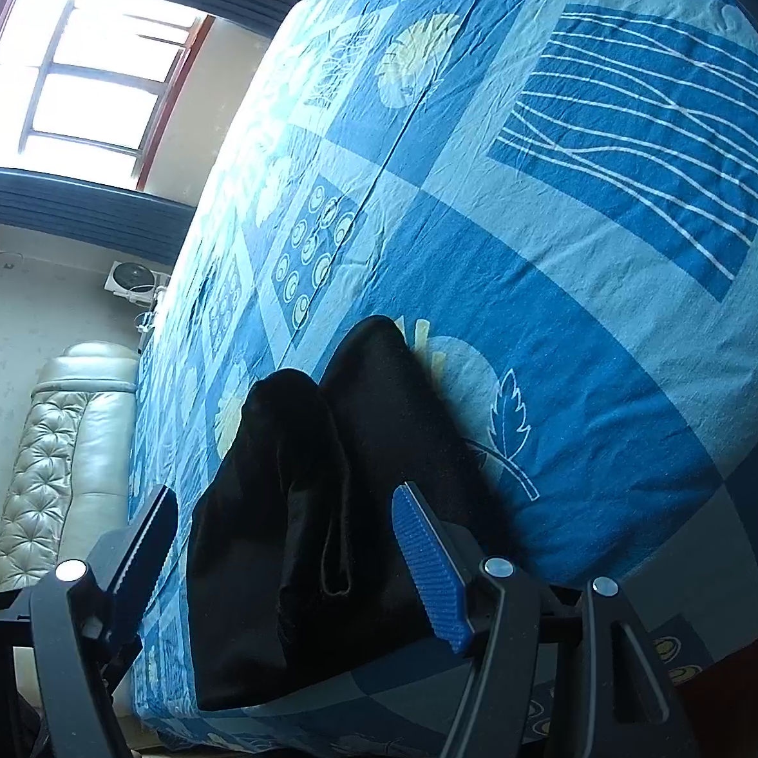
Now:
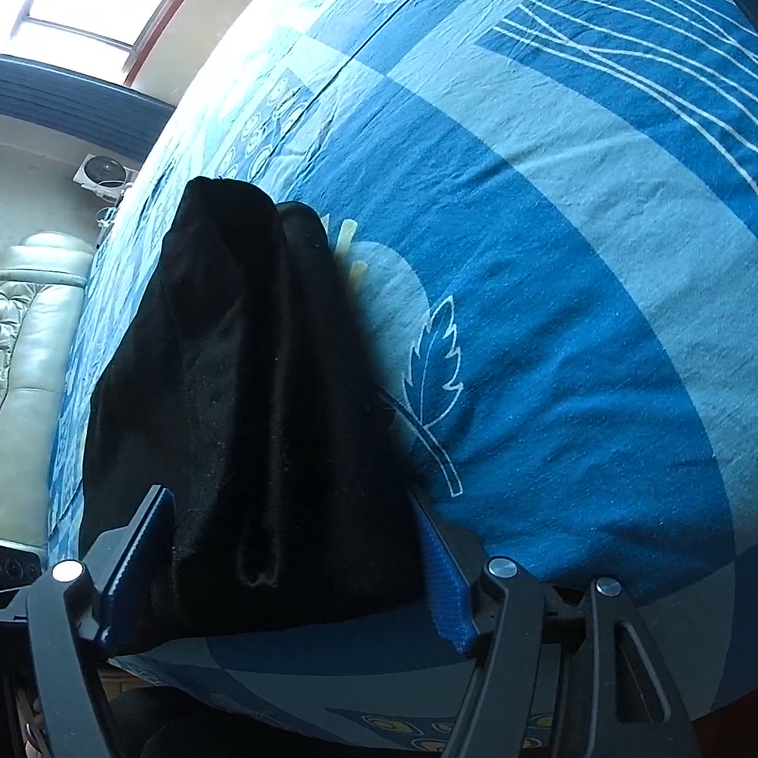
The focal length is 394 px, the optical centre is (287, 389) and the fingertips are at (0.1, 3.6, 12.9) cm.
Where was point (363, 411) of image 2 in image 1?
[457, 460]
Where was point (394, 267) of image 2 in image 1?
[466, 353]
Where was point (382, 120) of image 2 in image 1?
[429, 232]
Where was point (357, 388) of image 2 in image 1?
[450, 444]
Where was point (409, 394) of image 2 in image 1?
[495, 440]
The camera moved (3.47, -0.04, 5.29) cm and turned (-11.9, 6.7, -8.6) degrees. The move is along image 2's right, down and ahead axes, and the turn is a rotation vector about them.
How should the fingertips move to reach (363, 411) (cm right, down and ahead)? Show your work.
In image 1: (457, 460)
Lens distortion: too large to triangulate
Depth by eye ≈ 11.2 cm
Right of the camera = (x - centre x) × depth / focal length = (363 - 287) × 11.2 / 394 = 2.2 cm
Down from the camera = (y - centre y) × depth / focal length = (411 - 389) × 11.2 / 394 = 0.6 cm
Offset = (right, down, depth) - fingertips = (2.2, 0.6, 11.2) - (0.1, 3.6, 12.9) = (2.1, -3.0, -1.7) cm
If I closed now, would that point be between the fingertips? no
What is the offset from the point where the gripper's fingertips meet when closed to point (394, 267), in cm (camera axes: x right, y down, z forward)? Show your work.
In image 1: (466, 353)
Lens distortion: too large to triangulate
Depth by eye ≈ 13.1 cm
Right of the camera ≈ 3.8 cm
Down from the camera ≈ -4.3 cm
Offset = (right, down, depth) - fingertips = (3.8, -4.3, 13.1) - (0.1, 3.6, 12.9) = (3.7, -7.9, 0.2) cm
If I closed now, would that point be between the fingertips? no
